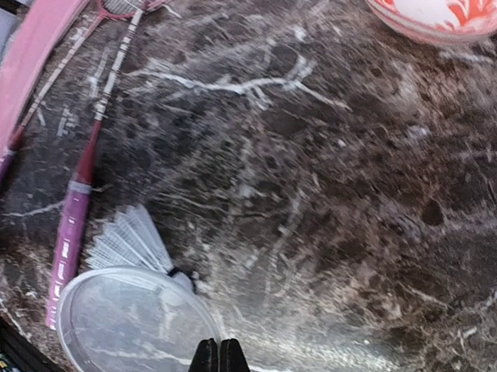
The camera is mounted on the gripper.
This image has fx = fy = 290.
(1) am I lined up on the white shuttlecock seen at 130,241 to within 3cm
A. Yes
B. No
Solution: B.
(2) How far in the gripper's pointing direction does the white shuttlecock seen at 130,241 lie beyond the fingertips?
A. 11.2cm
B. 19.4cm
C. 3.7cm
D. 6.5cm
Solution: A.
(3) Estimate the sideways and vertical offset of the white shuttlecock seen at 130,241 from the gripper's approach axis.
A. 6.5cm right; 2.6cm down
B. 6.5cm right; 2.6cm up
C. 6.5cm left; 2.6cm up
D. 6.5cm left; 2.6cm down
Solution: D.
